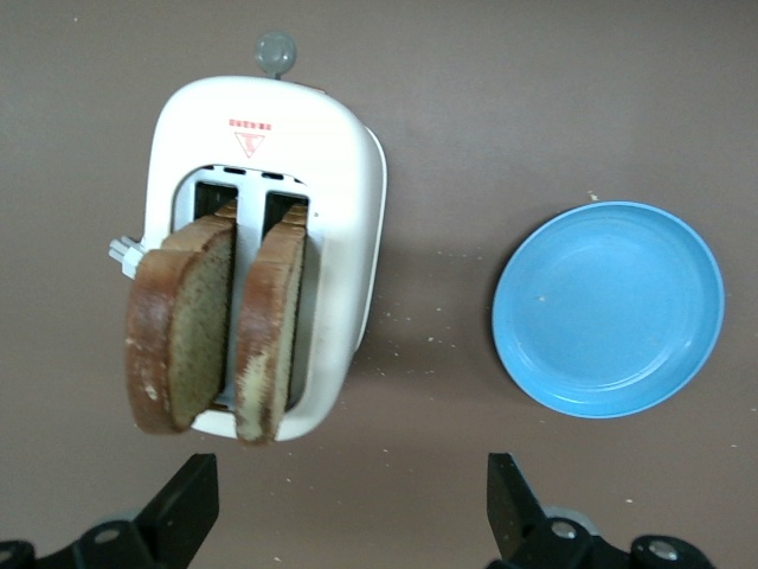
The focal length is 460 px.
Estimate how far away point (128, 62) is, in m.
0.396
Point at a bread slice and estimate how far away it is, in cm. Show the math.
Pixel: (178, 314)
Edges: (168, 431), (185, 227)
Apparent size = sqrt((185 - 168)**2 + (431 - 227)**2) = 205 px
Actual size ~ 10.2 cm
Depth = focal length * actual size / apparent size = 460 * 10.2 / 205 = 22.9 cm
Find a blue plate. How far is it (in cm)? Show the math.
Pixel: (609, 307)
Edges: (493, 309), (723, 309)
Apparent size = 723 - 493 = 230 px
Actual size ~ 19.7 cm
Depth = focal length * actual size / apparent size = 460 * 19.7 / 230 = 39.4 cm
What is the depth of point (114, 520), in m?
0.108
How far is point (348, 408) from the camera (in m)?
0.459
